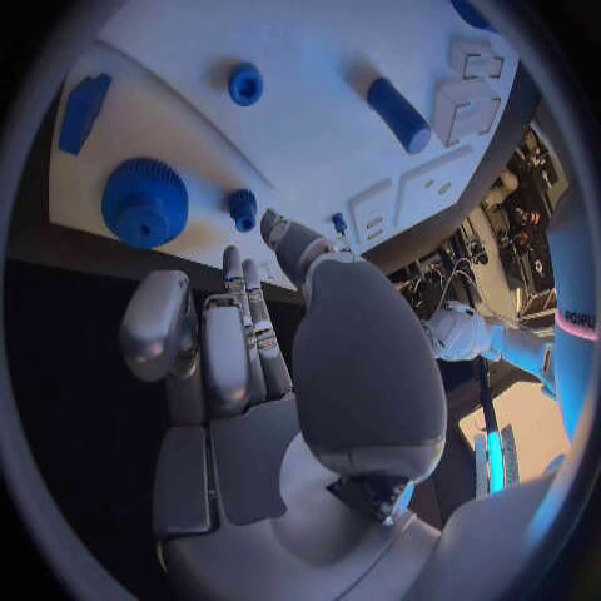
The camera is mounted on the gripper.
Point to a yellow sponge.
The camera can't see the yellow sponge from here.
The small peg at (339, 223) — depth (cm)?
about 17.8 cm
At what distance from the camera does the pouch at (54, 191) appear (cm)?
I don't see any pouch in this image.
Which lies at the greater depth: the spot at pixel (339, 119) or the spot at pixel (402, 150)?
the spot at pixel (402, 150)
